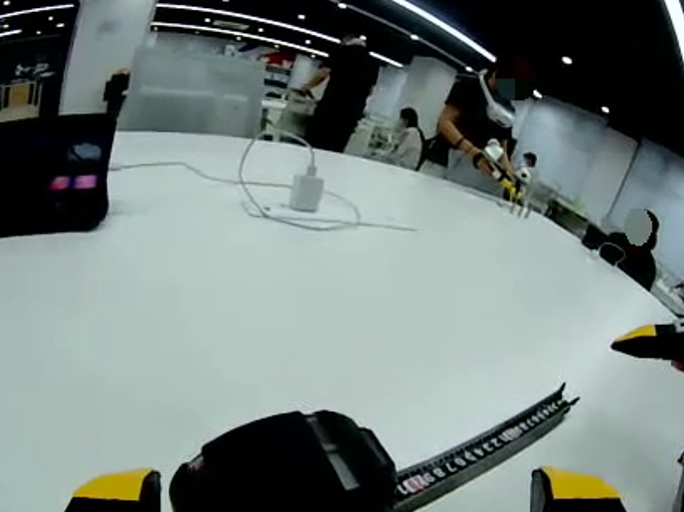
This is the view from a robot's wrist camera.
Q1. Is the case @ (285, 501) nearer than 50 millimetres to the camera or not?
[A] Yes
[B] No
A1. [B]

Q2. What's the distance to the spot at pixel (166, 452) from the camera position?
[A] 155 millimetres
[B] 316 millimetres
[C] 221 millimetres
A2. [A]

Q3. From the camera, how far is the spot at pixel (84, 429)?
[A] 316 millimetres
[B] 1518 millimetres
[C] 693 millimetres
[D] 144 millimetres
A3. [D]

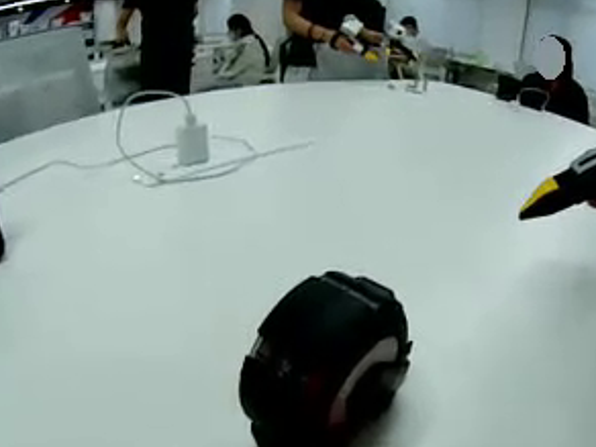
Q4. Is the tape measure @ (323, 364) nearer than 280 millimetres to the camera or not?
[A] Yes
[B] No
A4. [A]

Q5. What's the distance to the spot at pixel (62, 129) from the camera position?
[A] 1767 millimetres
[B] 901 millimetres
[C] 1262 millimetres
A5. [B]

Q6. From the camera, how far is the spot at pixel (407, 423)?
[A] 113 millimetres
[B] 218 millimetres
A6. [B]

